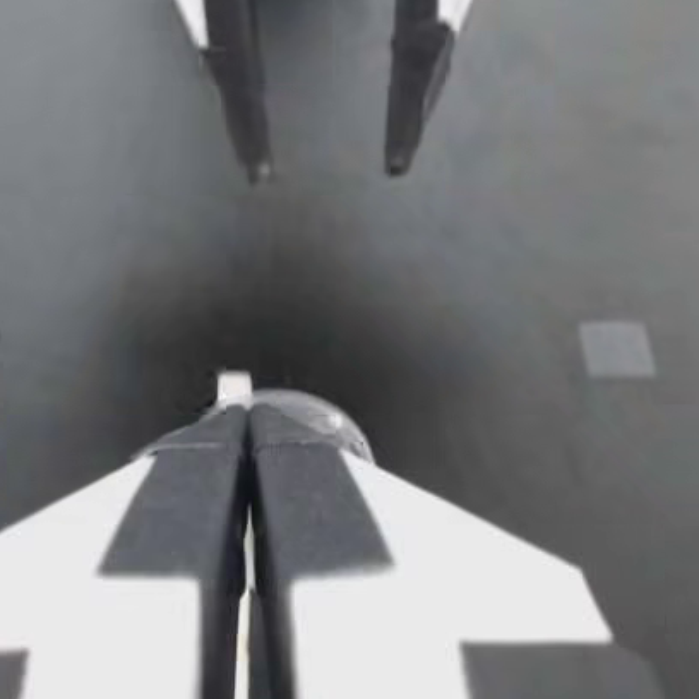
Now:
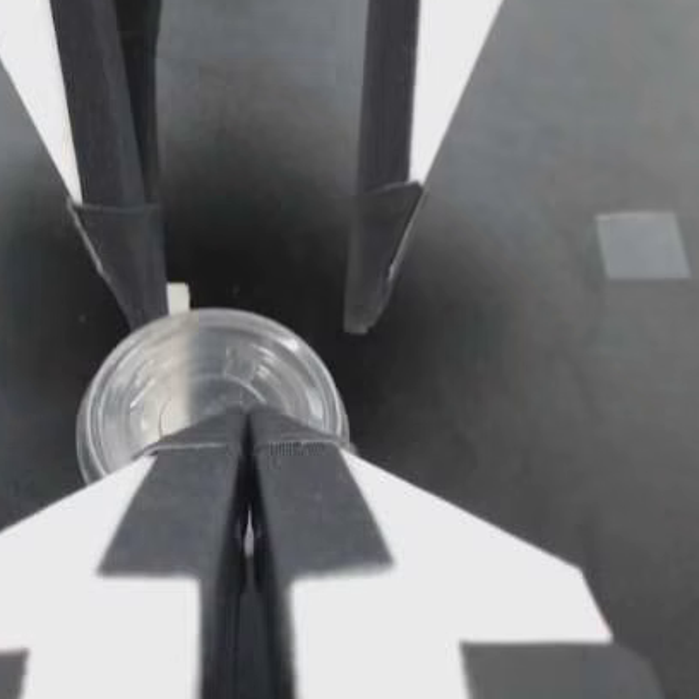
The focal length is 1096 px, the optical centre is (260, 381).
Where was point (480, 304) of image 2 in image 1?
[485, 394]
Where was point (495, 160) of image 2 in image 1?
[498, 280]
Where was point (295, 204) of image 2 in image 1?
[336, 314]
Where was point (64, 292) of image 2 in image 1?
[151, 381]
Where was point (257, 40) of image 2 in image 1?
[305, 183]
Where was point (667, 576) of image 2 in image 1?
[636, 610]
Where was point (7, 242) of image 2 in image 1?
[105, 341]
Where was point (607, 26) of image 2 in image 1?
[589, 173]
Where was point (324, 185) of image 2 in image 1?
[359, 299]
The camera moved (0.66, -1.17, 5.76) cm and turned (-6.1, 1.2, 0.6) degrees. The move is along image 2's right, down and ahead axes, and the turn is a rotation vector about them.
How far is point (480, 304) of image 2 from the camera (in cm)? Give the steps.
In image 1: (485, 394)
Lens distortion: small
Without the rotation = (485, 394) rotated by (6.1, -1.2, -0.6) degrees = (462, 275)
Parallax in y = 275 - 304 = -29 px
Pixels from centre = 275 - 381 = -106 px
Depth = (focal length · move down - pixels from centre · move ahead) / parallax = (1096 · (-1.17) - (-106) · 5.76) / (-29) = (-1282.32 - (-610.56)) / (-29) = -671.76 / (-29) = 23.2 cm
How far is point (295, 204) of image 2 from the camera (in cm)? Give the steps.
In image 1: (336, 314)
Lens distortion: small
Without the rotation = (336, 314) rotated by (6.1, -1.2, -0.6) degrees = (312, 195)
Parallax in x = 312 - 295 = 17 px
Pixels from centre = 312 - 260 = 52 px
Depth = (focal length · move right - pixels from centre · move ahead) / parallax = (1096 · 0.66 - 52 · 5.76) / 17 = (723.36 - 299.52) / 17 = 423.84 / 17 = 24.9 cm
